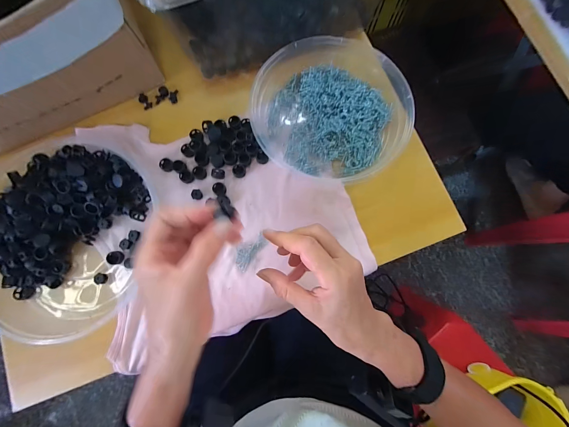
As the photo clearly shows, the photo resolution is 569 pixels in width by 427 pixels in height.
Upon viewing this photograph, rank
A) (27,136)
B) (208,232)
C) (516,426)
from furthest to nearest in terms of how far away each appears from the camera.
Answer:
(27,136) → (516,426) → (208,232)

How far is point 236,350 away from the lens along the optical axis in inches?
15.96

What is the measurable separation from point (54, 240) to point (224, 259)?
20.3 centimetres

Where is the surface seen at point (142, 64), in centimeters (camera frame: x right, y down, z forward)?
(-18.4, -19.3, 32.9)

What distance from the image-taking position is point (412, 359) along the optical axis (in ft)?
0.823

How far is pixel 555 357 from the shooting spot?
77.6 centimetres

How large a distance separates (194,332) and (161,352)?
0.027m

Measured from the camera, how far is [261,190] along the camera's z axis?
1.113 feet

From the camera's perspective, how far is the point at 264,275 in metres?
0.246

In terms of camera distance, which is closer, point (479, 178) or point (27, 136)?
point (27, 136)

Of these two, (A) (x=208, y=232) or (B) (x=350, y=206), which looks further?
(B) (x=350, y=206)

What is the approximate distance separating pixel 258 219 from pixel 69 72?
0.270m

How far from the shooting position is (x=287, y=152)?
0.343 metres

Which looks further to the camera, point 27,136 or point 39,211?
point 27,136

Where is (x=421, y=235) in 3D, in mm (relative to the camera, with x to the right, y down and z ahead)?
(178, 28, 329)

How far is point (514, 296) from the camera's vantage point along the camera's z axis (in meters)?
0.814

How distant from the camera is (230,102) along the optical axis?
38.0cm

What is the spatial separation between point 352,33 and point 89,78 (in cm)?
35.5

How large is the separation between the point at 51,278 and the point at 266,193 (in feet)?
0.921

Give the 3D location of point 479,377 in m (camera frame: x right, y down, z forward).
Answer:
(0.395, 0.332, 0.516)

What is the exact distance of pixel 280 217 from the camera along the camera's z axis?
1.106 ft

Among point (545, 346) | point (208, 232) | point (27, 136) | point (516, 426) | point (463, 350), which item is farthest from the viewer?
point (545, 346)
